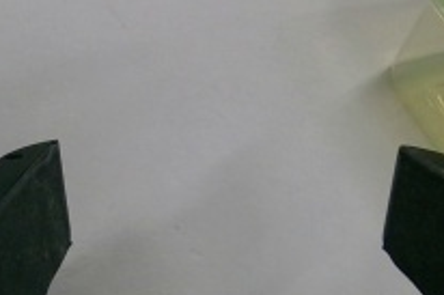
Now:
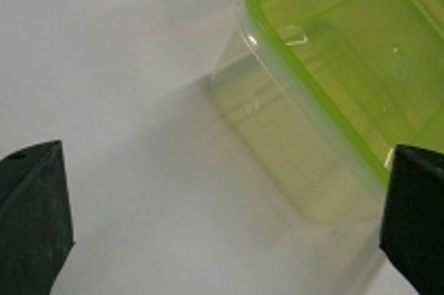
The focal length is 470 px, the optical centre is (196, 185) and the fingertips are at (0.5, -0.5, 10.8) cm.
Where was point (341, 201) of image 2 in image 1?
out of view
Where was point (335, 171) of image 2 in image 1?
out of view
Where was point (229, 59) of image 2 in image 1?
[413, 47]
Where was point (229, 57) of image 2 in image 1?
[413, 45]
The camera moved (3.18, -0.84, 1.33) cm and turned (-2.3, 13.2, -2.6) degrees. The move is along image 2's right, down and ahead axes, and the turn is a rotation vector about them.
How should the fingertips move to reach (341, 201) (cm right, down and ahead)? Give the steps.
In image 1: out of view, so can't triangulate
Estimated depth ≈ 18.7 cm
Right of the camera = (x - centre x) × depth / focal length = (341 - 196) × 18.7 / 470 = 5.8 cm
Down from the camera = (y - centre y) × depth / focal length = (201 - 185) × 18.7 / 470 = 0.6 cm
From the fingertips = (right, down, depth) - fingertips = (5.8, 0.6, 18.7) - (0.5, -0.5, 10.8) = (5.3, 1.1, 7.9) cm
Between the fingers? no
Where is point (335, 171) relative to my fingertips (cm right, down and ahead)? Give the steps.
In image 1: out of view, so can't triangulate
Estimated depth ≈ 17.8 cm
Right of the camera = (x - centre x) × depth / focal length = (335 - 196) × 17.8 / 470 = 5.3 cm
Down from the camera = (y - centre y) × depth / focal length = (171 - 185) × 17.8 / 470 = -0.5 cm
From the fingertips = (right, down, depth) - fingertips = (5.3, -0.5, 17.8) - (0.5, -0.5, 10.8) = (4.8, 0.0, 7.0) cm
Between the fingers? no
